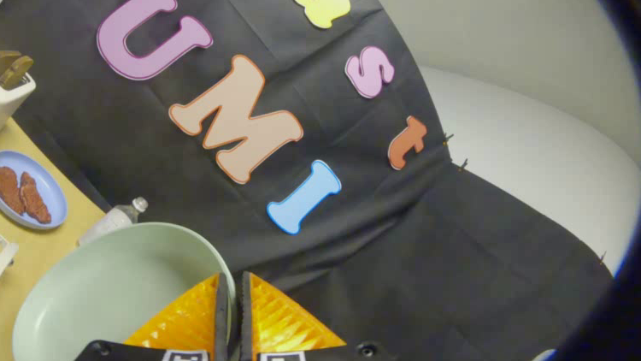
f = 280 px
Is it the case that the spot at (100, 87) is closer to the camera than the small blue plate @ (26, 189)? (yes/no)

No

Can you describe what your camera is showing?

My orange-tipped gripper is near a pale green dish on a tan table, with a black cloth covered in colorful cutout letters behind it and a whitish wall to the right.

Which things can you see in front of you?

I can see a large pale green bowl or dish, a blue plate with brown food, a small clear bottle, a black cloth with colorful letters, and my orange gripper fingers.

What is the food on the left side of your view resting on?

A small blue plate.

